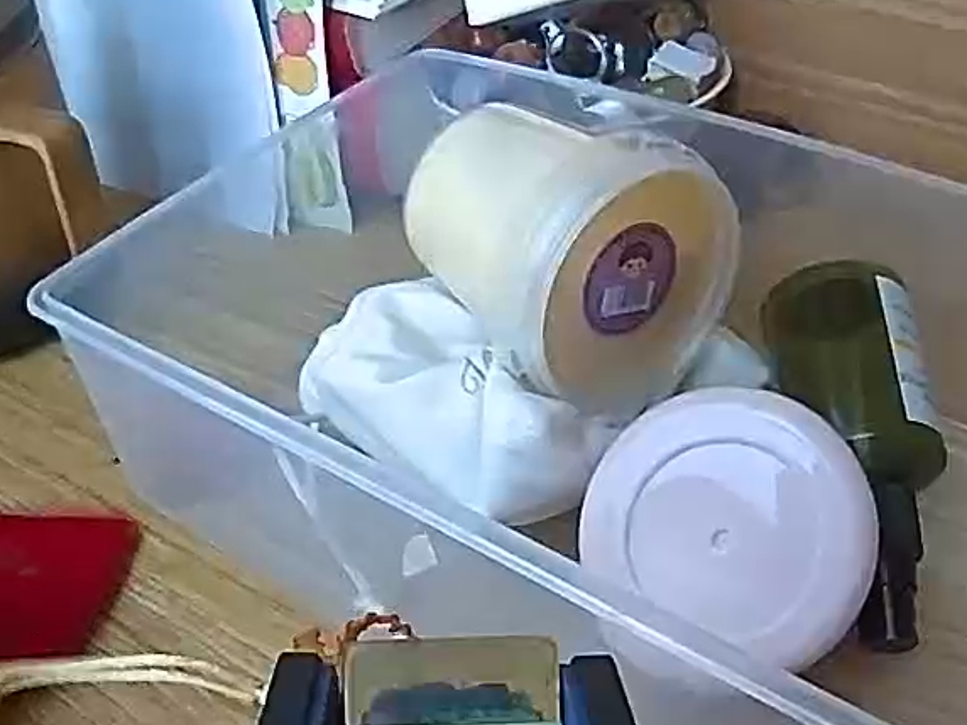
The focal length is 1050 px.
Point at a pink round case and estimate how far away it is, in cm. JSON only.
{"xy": [729, 516], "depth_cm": 20.1}
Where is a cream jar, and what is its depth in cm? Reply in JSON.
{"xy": [567, 245], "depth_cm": 22.7}
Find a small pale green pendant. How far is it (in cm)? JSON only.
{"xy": [452, 702], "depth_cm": 11.6}
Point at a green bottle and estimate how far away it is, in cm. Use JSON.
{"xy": [868, 369], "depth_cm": 23.4}
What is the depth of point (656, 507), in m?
0.21
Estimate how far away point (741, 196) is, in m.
0.28
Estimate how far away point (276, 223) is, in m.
0.31
